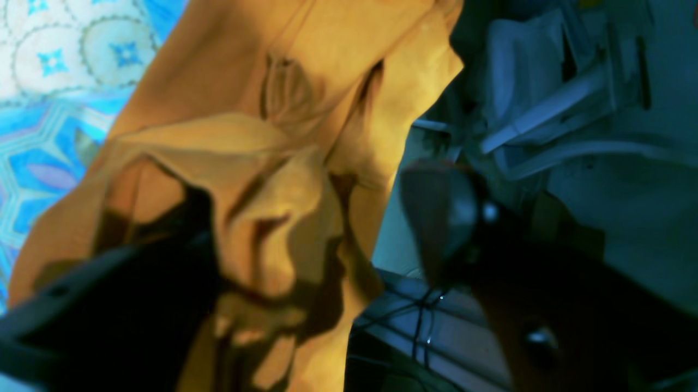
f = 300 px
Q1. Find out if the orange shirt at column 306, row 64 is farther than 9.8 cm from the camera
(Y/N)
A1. Y

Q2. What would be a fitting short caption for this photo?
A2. Crumpled fabric near a gripper

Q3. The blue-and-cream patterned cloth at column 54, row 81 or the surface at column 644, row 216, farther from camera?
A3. surface at column 644, row 216

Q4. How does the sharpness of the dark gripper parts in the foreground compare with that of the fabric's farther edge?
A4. The dark gripper parts are much blurrier than the fabric's farther edge.

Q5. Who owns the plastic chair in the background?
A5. The photo can't tell us

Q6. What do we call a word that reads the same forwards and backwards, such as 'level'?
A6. A word that reads the same in both directions is called a palindrome.

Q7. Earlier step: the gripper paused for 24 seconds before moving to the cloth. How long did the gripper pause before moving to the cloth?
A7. 24 seconds

